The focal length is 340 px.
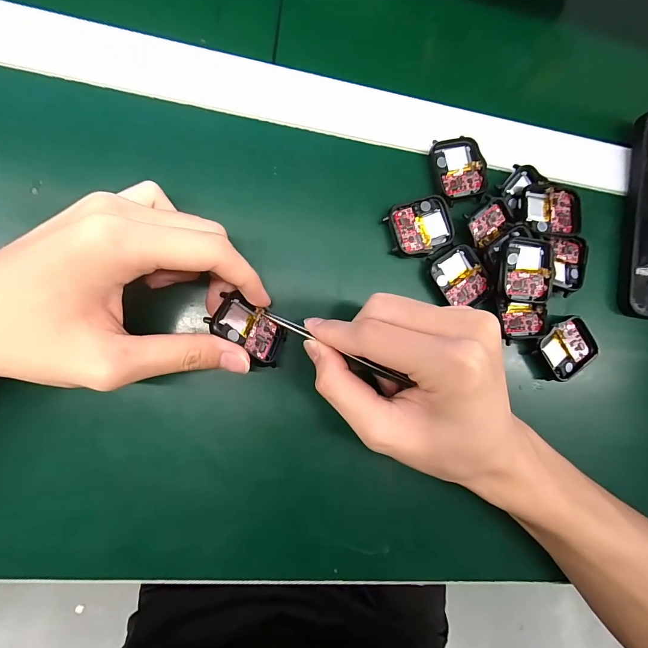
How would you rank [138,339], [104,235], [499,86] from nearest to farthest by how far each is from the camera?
[104,235]
[138,339]
[499,86]

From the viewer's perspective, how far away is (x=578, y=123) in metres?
1.10

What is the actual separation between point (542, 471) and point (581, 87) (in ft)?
4.82

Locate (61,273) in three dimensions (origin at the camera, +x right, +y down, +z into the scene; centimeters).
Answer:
(-11.0, -2.1, 14.0)

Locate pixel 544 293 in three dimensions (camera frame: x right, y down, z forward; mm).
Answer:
(149, -21, 225)

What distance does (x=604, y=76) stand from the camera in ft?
3.43

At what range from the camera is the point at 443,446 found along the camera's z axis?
16.8 centimetres

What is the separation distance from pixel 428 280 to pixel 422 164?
0.09 meters

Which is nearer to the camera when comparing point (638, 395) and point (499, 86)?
point (638, 395)

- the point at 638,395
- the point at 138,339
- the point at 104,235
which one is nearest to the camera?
the point at 104,235

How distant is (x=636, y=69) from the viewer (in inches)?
39.12

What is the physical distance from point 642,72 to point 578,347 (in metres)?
1.29

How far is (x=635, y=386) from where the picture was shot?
1.158 ft

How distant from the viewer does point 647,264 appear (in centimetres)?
34.5

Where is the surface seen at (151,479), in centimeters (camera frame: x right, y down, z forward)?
(-10.5, 9.4, 20.6)

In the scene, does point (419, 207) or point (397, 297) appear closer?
point (397, 297)

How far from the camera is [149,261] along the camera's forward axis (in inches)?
5.90

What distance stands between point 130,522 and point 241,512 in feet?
0.21

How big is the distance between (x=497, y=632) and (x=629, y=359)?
1169 mm

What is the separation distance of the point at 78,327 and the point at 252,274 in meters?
0.09

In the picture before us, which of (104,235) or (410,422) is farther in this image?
(410,422)

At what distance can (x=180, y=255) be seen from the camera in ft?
0.52

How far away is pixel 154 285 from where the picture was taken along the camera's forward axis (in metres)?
0.20
